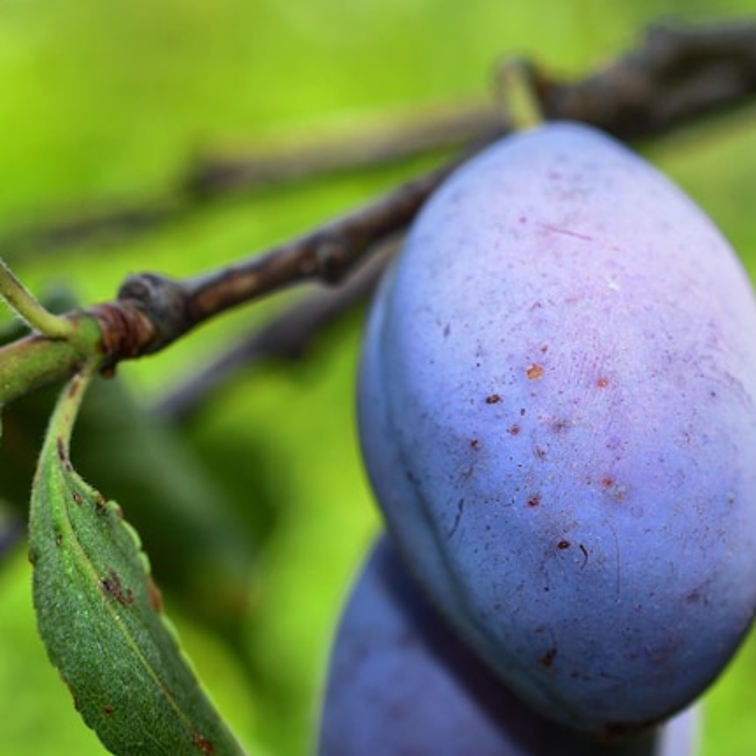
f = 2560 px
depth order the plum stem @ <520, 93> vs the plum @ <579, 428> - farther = The plum stem.
